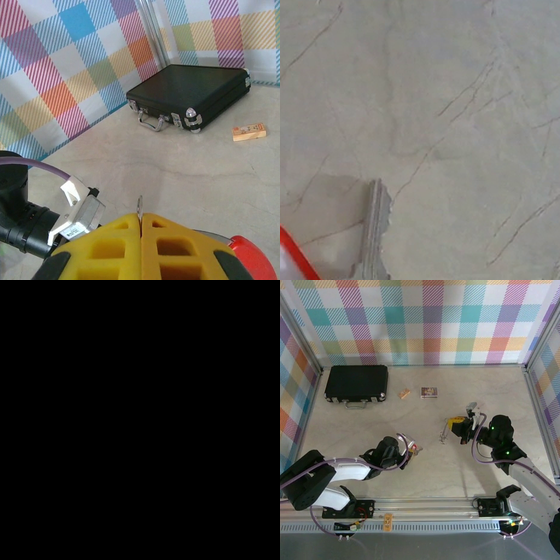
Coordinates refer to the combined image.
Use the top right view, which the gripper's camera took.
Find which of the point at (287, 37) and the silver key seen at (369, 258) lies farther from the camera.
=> The point at (287, 37)
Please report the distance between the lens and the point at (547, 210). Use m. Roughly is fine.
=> About 0.15 m
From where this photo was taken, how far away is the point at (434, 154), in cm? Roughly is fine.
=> About 15 cm
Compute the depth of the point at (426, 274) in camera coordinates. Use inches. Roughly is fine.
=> About 5 in
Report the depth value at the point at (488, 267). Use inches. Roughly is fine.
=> About 5 in
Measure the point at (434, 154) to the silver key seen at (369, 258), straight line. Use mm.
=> About 41 mm
